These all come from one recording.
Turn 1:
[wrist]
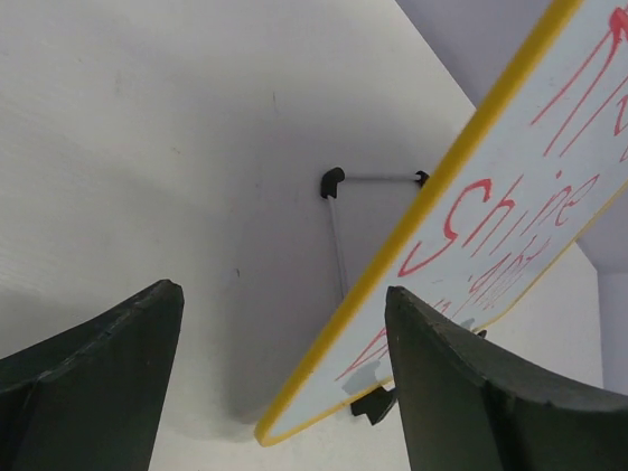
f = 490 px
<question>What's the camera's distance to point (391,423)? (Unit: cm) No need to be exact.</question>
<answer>37 cm</answer>
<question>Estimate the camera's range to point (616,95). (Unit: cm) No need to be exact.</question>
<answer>22 cm</answer>
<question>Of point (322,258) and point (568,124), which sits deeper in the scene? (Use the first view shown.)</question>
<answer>point (322,258)</answer>
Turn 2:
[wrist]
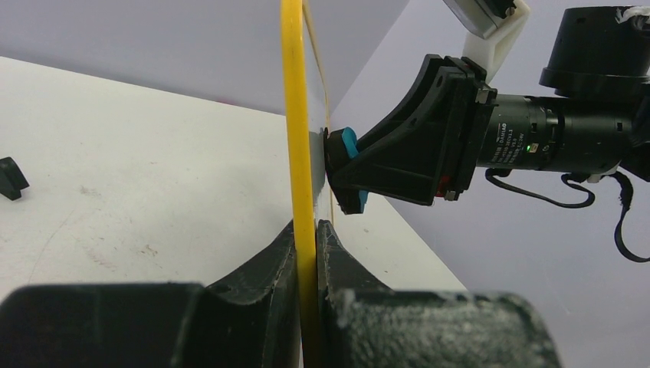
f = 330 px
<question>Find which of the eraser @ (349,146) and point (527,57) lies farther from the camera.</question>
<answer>point (527,57)</answer>
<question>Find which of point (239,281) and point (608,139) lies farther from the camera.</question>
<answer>point (608,139)</answer>
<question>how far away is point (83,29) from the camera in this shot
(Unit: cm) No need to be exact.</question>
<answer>48 cm</answer>
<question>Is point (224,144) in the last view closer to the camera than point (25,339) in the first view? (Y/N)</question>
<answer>N</answer>
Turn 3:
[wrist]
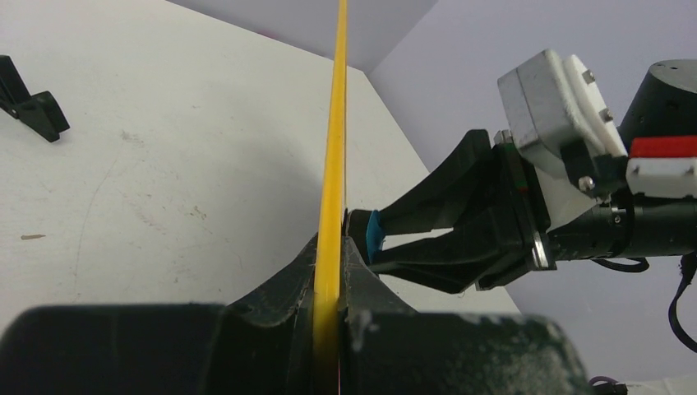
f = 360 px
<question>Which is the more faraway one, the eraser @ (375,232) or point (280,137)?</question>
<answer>point (280,137)</answer>
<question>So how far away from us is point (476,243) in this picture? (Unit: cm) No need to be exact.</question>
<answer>19 cm</answer>
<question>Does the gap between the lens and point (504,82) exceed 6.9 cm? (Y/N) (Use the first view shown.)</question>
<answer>Y</answer>
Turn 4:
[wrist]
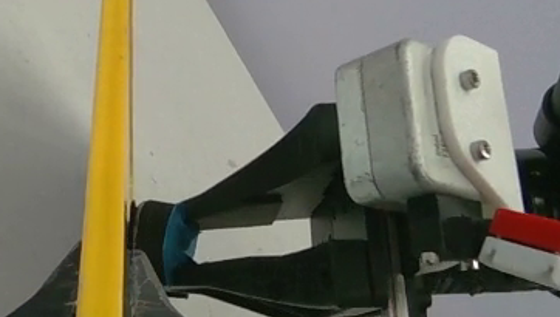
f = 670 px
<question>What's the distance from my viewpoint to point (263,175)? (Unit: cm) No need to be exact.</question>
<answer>27 cm</answer>
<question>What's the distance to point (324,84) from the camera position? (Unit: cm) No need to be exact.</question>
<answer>86 cm</answer>
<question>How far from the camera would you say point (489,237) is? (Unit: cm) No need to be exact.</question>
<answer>17 cm</answer>
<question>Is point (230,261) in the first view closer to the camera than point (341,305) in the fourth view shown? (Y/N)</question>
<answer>N</answer>
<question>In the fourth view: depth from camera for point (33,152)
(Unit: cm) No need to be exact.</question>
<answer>43 cm</answer>
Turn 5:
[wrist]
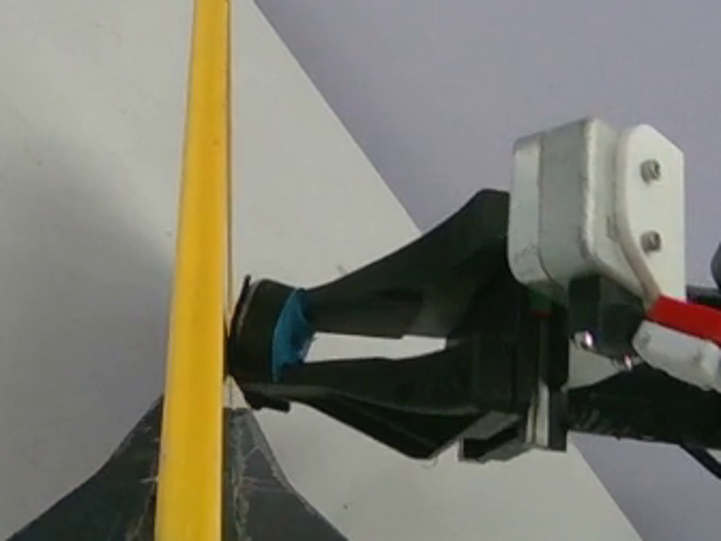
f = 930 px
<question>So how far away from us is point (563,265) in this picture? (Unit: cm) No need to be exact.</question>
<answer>24 cm</answer>
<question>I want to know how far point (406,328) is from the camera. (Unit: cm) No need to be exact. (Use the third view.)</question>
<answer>3 cm</answer>
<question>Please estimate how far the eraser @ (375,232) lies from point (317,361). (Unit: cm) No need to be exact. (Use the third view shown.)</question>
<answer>17 cm</answer>
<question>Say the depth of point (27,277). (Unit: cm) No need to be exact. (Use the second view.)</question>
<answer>27 cm</answer>
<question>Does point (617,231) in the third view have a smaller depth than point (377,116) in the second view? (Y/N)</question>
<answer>Y</answer>
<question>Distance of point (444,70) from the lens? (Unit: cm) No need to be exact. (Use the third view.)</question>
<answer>82 cm</answer>
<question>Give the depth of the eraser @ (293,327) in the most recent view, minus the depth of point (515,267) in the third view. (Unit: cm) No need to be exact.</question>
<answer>15 cm</answer>
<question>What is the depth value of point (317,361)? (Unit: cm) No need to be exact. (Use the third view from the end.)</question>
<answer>9 cm</answer>
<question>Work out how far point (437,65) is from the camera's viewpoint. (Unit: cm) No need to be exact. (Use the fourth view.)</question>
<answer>19 cm</answer>
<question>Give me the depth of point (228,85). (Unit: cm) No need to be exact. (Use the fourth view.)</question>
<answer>77 cm</answer>
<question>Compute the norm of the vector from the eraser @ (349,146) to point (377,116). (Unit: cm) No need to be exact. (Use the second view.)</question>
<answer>65 cm</answer>
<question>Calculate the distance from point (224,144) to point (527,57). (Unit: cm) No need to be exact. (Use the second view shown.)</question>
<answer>61 cm</answer>
